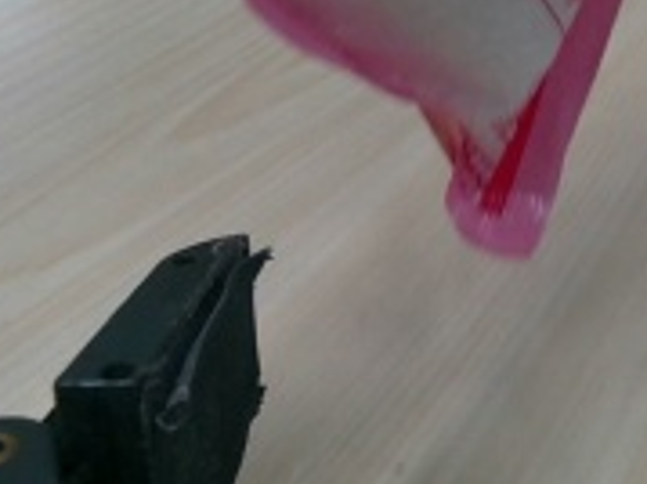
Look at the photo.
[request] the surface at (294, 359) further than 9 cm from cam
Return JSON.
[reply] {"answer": true}
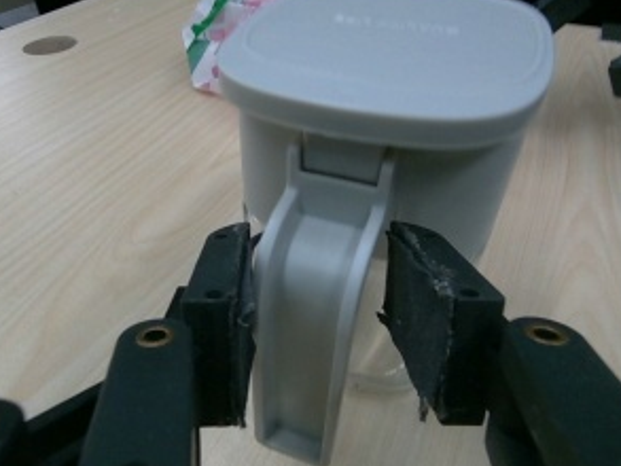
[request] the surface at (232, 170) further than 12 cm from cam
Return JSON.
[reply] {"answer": true}
